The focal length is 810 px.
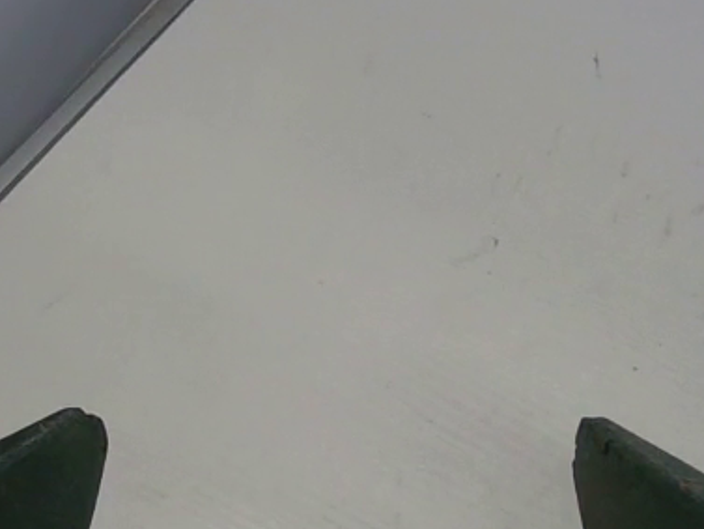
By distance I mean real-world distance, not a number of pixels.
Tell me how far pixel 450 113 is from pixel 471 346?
0.120 meters

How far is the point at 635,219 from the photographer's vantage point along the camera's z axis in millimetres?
341

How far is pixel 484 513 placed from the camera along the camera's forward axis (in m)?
0.275

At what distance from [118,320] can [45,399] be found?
41mm

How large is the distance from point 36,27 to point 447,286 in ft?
0.792

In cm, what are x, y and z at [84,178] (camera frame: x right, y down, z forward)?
(-11.7, -3.7, 36.0)

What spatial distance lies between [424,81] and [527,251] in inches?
4.06

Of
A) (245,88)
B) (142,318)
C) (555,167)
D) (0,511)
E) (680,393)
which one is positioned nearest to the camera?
(0,511)

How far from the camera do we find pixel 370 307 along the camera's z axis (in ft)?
1.054

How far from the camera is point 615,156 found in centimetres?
36.0

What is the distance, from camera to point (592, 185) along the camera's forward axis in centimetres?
35.2

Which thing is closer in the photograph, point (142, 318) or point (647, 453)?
point (647, 453)

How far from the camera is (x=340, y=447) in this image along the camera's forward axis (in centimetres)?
28.9

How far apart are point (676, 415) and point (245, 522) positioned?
0.162 m

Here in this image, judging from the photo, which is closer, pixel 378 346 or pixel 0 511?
pixel 0 511

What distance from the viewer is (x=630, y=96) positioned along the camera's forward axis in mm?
379

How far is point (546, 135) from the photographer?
367mm

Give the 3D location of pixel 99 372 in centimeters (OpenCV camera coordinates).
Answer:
(-9.6, 4.2, 30.8)

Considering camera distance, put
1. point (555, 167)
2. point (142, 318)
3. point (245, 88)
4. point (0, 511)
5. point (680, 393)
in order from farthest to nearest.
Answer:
point (245, 88)
point (555, 167)
point (142, 318)
point (680, 393)
point (0, 511)

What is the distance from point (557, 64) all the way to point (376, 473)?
0.717ft

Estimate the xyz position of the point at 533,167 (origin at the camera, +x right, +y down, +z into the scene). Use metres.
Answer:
(0.079, -0.042, 0.358)

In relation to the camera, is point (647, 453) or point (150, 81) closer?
point (647, 453)

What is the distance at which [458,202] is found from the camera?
0.348 meters
